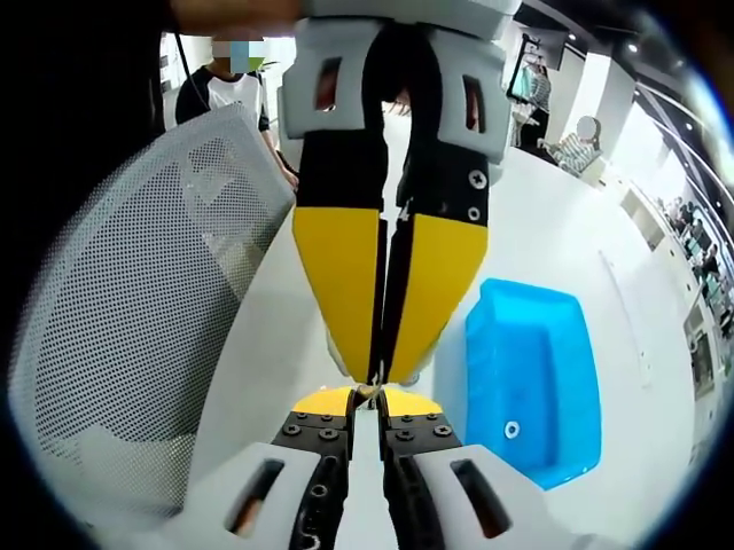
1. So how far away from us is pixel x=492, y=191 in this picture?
Around 372 mm.
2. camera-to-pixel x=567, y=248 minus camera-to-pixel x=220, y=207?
Around 92 mm.
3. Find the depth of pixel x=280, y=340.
Around 189 mm.
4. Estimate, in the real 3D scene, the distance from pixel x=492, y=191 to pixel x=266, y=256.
Around 378 mm.
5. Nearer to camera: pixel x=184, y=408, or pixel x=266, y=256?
Pixel x=184, y=408.
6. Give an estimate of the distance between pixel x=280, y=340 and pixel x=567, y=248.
Around 441 mm.
